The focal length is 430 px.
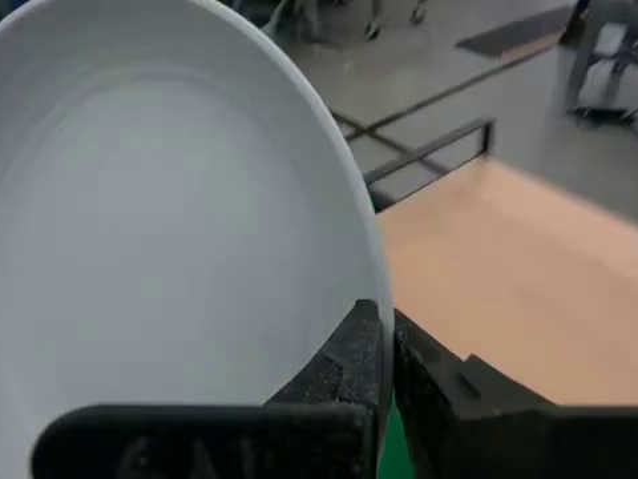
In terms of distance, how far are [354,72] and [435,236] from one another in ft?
8.563

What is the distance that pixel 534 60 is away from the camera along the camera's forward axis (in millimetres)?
2712

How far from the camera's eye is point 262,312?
0.435 feet

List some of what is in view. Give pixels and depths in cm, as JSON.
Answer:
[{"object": "empty pale plate", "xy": [140, 226], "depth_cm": 14.4}]

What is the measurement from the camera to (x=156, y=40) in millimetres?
127

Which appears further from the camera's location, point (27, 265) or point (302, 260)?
point (27, 265)

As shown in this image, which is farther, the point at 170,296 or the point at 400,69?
the point at 400,69

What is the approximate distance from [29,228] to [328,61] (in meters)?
3.122

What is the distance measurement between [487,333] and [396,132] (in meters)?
1.963

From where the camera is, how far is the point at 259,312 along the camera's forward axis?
133mm

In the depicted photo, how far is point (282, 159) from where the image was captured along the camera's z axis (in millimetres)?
123

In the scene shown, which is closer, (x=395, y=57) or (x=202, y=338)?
(x=202, y=338)

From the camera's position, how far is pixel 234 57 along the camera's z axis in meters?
0.117

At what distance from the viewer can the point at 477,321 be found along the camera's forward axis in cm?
40.2

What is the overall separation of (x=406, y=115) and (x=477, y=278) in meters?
2.070

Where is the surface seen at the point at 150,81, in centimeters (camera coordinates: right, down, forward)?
(-5.2, -4.9, 13.5)

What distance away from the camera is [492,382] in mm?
65

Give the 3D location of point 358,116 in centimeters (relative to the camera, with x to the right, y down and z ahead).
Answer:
(22.2, -68.7, 241.2)
